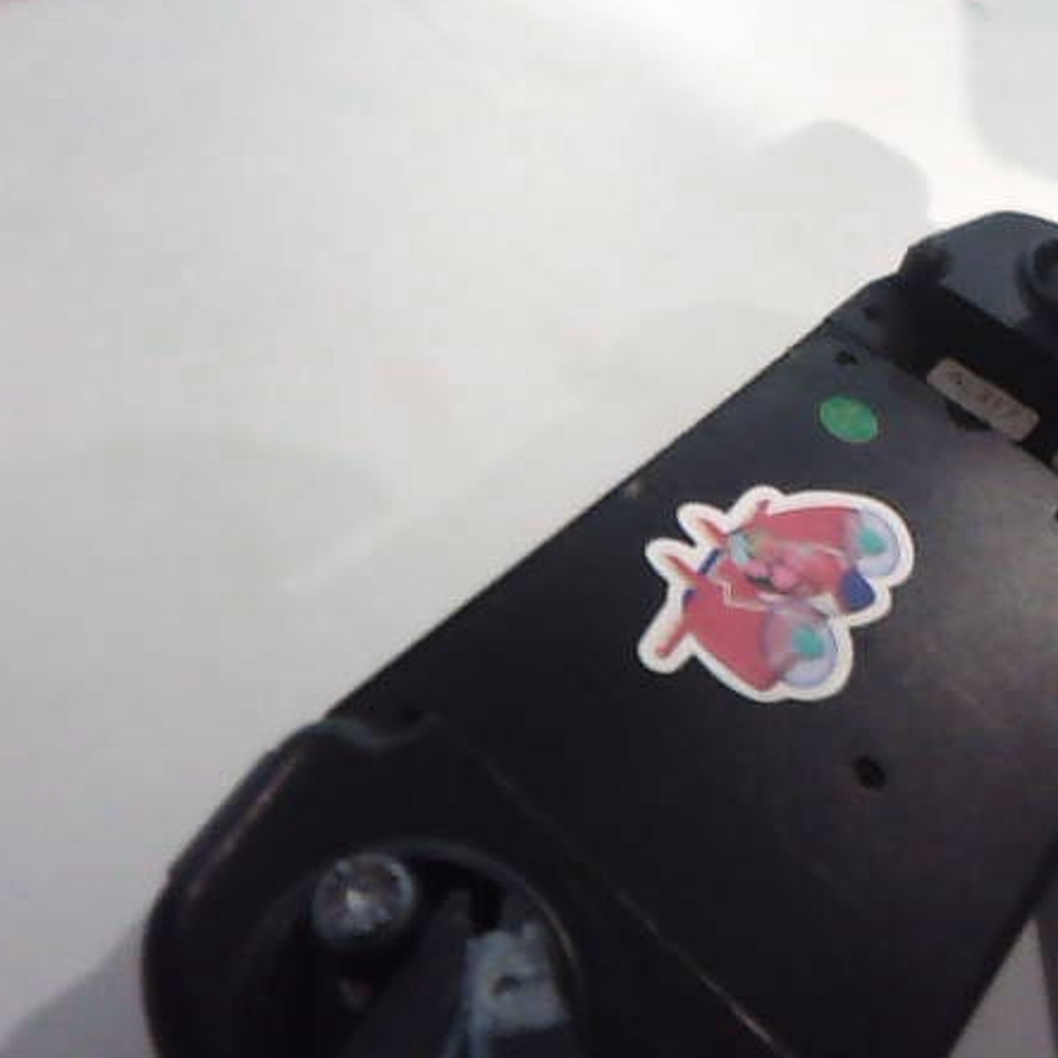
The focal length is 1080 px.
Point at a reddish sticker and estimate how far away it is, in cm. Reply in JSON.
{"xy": [772, 581], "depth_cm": 16.1}
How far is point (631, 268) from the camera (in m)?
0.235
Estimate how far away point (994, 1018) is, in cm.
16.3
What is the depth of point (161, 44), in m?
0.236
